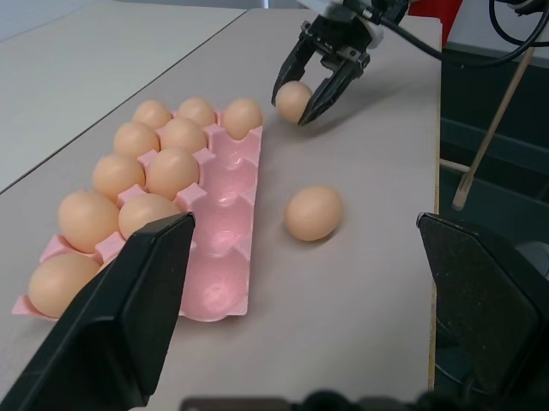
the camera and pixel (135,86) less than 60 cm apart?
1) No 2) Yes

2

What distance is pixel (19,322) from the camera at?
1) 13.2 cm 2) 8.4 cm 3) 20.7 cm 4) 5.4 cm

3

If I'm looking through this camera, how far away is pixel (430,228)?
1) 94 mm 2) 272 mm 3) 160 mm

1

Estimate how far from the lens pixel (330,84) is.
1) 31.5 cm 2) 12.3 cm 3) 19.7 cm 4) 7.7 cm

1

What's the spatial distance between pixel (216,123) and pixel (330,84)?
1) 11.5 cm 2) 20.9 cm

1

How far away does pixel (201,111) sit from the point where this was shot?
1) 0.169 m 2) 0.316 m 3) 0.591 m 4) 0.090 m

2

